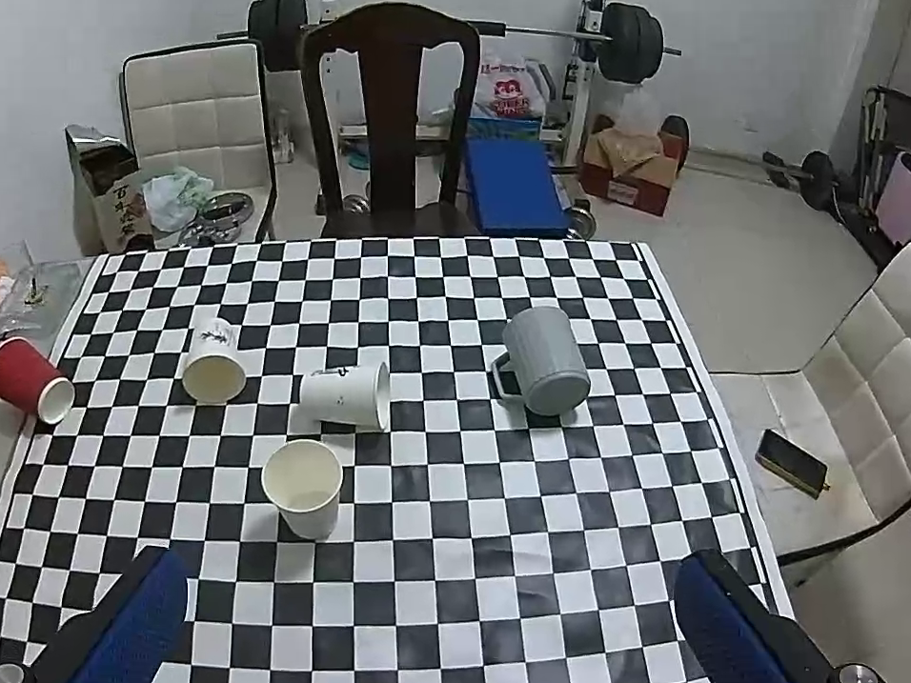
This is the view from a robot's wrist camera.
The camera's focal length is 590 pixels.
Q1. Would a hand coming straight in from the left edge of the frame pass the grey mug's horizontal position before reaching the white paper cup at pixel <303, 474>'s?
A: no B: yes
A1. A

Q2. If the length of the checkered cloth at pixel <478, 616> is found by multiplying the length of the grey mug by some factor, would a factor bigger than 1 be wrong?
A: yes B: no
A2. B

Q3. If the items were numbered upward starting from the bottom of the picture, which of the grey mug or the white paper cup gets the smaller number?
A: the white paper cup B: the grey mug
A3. A

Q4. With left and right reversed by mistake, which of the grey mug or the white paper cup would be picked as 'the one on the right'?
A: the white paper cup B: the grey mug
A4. A

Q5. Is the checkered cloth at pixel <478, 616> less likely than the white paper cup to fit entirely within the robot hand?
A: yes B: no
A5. A

